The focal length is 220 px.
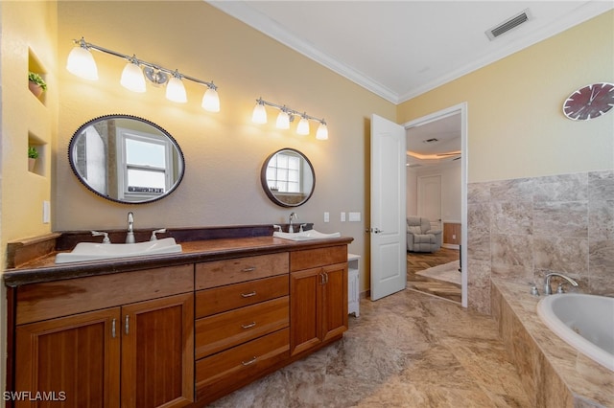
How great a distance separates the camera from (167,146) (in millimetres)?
1639

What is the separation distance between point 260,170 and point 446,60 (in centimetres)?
254

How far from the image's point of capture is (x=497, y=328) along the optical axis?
2145mm

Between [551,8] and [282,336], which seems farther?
[551,8]

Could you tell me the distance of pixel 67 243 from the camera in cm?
131

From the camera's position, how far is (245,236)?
1945 mm

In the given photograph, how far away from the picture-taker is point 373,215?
110 inches

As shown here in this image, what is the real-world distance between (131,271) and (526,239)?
3.20m

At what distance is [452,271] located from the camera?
4012 millimetres

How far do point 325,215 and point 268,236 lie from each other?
779 mm

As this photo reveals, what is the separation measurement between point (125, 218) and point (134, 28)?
133 cm

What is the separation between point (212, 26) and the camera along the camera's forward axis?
1856mm

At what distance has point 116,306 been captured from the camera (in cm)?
101

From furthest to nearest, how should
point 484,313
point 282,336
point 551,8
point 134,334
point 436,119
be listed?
point 436,119
point 484,313
point 551,8
point 282,336
point 134,334

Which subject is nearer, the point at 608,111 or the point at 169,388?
the point at 169,388

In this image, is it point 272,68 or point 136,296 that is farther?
point 272,68

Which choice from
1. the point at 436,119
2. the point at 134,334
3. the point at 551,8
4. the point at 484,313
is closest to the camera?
the point at 134,334

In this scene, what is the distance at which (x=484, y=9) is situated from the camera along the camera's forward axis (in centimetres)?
194

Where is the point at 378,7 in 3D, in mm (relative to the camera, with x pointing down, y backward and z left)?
(-1695, -1918, -614)

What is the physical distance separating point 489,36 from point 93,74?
11.1 ft

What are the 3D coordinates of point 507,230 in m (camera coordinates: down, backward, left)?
(0.28, -2.33, -2.09)

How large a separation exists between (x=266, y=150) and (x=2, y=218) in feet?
5.28

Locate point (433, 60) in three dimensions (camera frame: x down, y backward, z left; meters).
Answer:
(-1.68, -2.62, -1.48)
